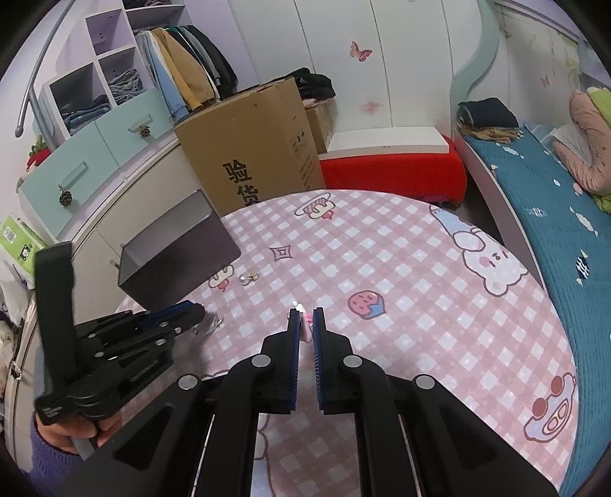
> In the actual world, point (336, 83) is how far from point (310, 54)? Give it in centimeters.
approx 23.6 cm
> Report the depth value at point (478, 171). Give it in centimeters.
Roughly 81.9 cm from the viewpoint.
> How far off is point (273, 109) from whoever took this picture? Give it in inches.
Approximately 26.0 in.
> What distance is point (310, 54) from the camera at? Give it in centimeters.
Approximately 96.2 cm.
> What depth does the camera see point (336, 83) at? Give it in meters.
That's 1.082 m.
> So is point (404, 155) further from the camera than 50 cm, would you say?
Yes
